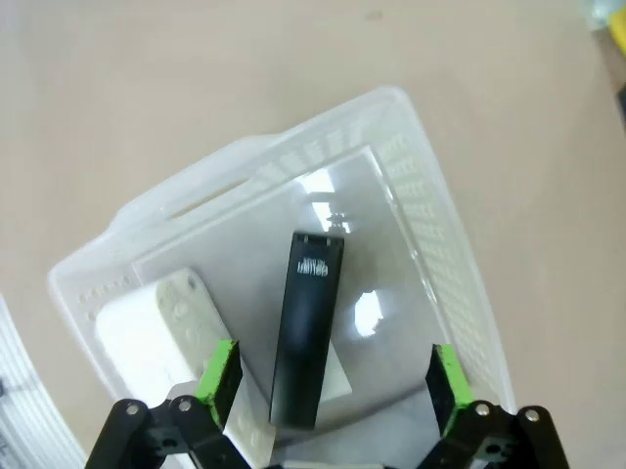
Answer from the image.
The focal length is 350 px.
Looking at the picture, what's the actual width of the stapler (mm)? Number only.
29

